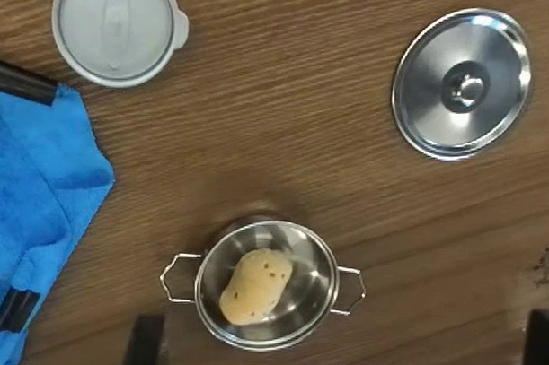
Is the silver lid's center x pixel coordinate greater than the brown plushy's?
yes

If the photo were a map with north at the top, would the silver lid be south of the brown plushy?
no

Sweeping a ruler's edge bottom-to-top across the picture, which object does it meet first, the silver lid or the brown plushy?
the brown plushy

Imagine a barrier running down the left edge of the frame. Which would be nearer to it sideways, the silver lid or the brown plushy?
the brown plushy

